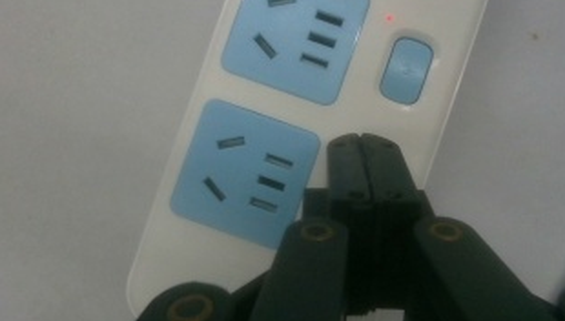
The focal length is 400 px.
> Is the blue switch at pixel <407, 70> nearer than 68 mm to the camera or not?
nope
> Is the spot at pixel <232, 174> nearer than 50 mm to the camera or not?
nope
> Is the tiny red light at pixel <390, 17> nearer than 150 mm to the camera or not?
yep
